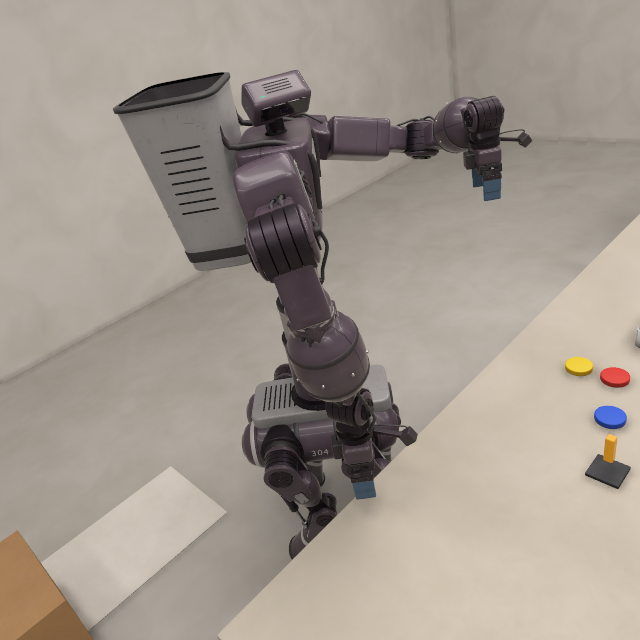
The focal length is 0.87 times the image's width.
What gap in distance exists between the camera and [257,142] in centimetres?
121.8

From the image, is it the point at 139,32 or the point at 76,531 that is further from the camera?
the point at 139,32

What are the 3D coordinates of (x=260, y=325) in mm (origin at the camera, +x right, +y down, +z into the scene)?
(-357, 33, 3351)

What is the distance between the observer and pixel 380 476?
1.142 m

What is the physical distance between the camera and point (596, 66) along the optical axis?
4738 mm

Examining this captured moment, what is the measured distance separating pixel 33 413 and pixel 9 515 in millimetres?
740

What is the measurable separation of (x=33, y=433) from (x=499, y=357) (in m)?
2.446

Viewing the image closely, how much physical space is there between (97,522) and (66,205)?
196.4 cm

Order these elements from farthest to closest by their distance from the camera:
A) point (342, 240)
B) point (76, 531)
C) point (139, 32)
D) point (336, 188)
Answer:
1. point (336, 188)
2. point (342, 240)
3. point (139, 32)
4. point (76, 531)

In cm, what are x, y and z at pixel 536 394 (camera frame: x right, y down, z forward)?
(48.9, 16.8, 126.1)

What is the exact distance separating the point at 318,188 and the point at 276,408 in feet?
2.372

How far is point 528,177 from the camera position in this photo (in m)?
4.597

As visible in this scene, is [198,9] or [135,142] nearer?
[135,142]

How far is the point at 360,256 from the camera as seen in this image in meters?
3.910

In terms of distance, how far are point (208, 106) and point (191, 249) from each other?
1.122 ft

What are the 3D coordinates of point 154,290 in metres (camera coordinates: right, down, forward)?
(-1.157, -0.206, 3.903)

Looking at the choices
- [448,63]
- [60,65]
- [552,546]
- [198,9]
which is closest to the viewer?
[552,546]

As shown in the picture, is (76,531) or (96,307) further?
(96,307)

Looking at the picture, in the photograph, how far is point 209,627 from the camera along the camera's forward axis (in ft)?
5.835

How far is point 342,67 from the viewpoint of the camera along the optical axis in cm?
461.3

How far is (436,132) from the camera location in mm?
1403

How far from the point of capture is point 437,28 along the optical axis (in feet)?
17.506

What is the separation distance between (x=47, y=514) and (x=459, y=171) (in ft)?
13.807
